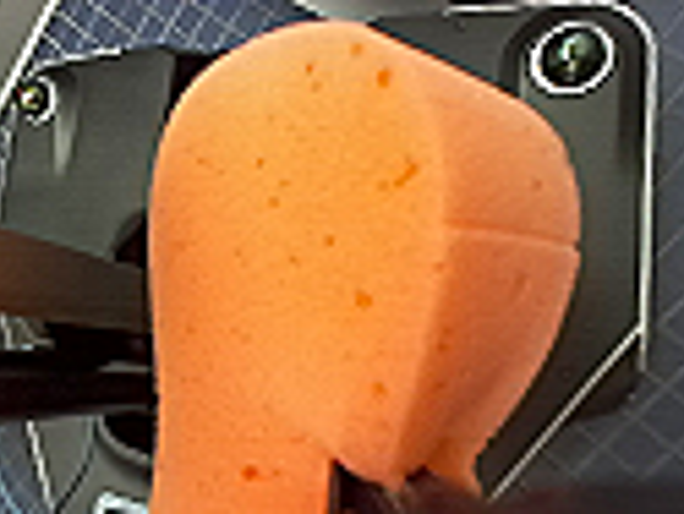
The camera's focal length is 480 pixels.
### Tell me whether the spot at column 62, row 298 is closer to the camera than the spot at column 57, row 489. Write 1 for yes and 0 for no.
1

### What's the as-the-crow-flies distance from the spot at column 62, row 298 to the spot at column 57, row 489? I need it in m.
0.386 m

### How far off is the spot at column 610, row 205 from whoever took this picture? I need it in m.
0.370 m

